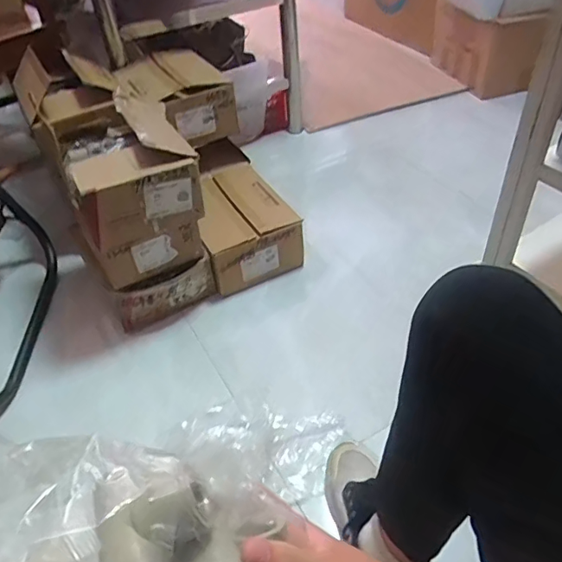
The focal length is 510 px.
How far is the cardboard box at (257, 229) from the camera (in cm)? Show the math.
Endpoints: (241, 163), (241, 291)
Physical size ≈ 32.0 cm
Size in pixels = 291 - 163 = 128 px
Distance from the camera = focal length · physical size / size in pixels = 510 · 32.0 / 128 = 127.5 cm
